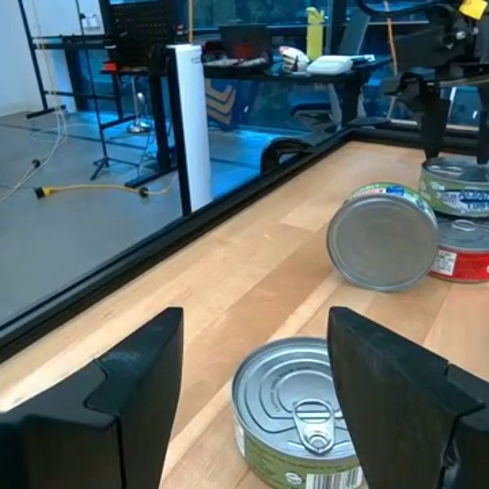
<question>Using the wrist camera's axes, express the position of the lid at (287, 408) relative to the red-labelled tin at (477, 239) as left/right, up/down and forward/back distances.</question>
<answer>18.3 cm to the left, 9.1 cm down, 14.0 cm back</answer>
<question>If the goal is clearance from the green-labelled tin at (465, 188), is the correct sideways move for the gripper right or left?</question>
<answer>left</answer>
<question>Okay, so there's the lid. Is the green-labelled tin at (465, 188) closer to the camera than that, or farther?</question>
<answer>farther</answer>
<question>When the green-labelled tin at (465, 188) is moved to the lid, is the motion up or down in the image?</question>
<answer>down</answer>
